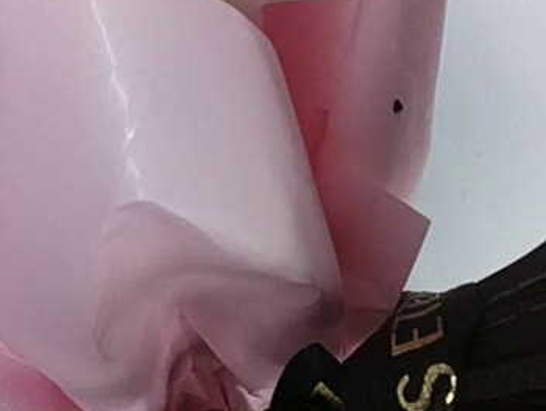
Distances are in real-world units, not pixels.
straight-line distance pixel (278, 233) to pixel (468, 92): 7.5 inches
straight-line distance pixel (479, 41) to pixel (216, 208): 9.0 inches
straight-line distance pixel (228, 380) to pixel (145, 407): 0.9 inches
